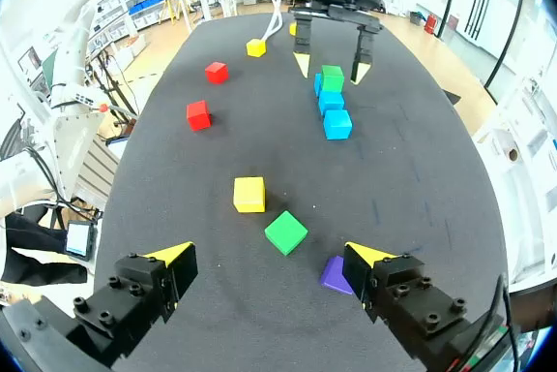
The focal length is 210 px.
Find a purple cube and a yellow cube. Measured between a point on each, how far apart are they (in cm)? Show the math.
Purple cube: pixel (337, 276), depth ≈ 16.3 cm
Yellow cube: pixel (249, 195), depth ≈ 20.7 cm
Offset in the image plane ≈ 10.9 cm
Depth offset = 20.7 − 16.3 = 4.4 cm
Total distance = √(offset in the image plane² + depth offset²) = √(10.9² + 4.4²) = 11.8 cm
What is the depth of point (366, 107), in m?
0.31
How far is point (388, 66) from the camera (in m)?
0.38
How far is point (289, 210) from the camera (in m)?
0.23
